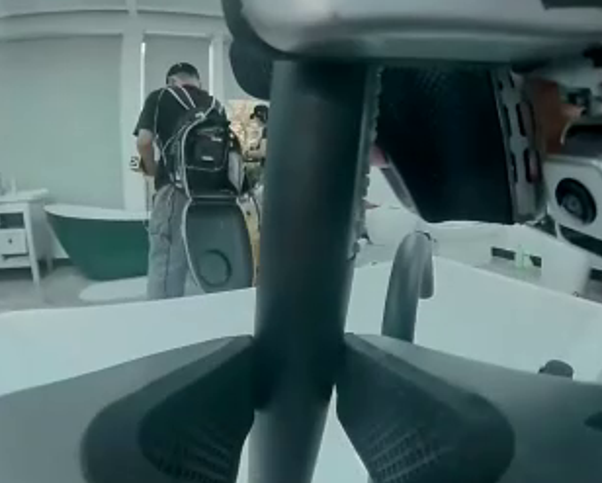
greater camera distance (the spot at pixel <28, 212>, the spot at pixel <77, 167>) ... spot at pixel <77, 167>
the spot at pixel <79, 65> distance to camera (m) ... 2.68
the spot at pixel <43, 128> ↔ the spot at pixel <126, 235> distance (m) ... 1.90
